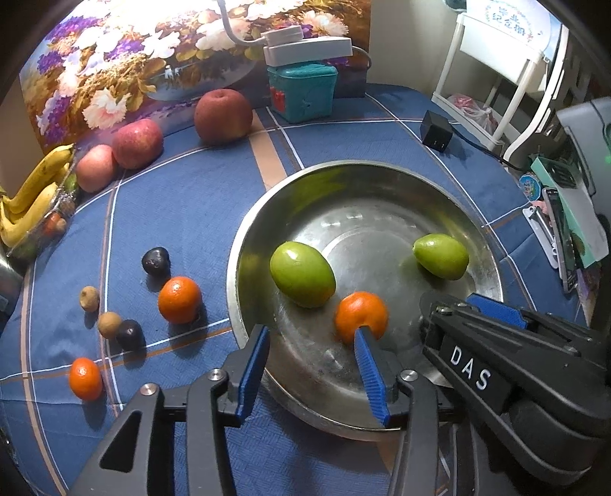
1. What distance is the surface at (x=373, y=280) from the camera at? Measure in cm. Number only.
19
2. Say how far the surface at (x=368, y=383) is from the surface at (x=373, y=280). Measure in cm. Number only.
12
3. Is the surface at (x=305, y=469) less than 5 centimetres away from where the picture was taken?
nope
